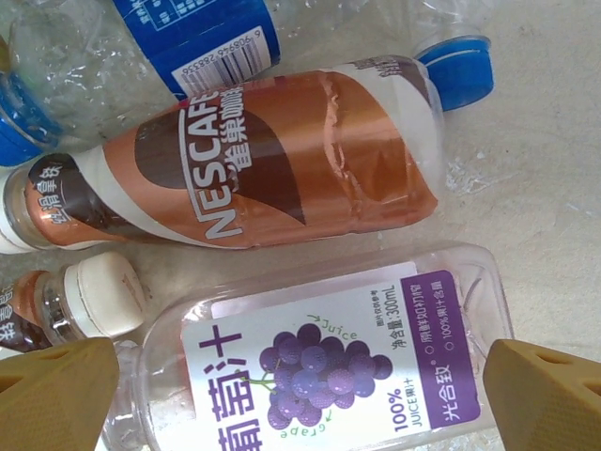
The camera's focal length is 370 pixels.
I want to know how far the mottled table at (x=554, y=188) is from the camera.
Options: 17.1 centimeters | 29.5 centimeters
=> 17.1 centimeters
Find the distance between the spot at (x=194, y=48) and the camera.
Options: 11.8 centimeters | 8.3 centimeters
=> 11.8 centimeters
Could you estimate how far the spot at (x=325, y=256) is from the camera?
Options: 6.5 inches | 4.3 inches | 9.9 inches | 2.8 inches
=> 6.5 inches
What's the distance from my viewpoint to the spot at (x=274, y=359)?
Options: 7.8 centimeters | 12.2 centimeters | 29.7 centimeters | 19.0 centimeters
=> 12.2 centimeters
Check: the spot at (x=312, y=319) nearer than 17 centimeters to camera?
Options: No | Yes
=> Yes
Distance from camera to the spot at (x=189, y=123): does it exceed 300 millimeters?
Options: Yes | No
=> No
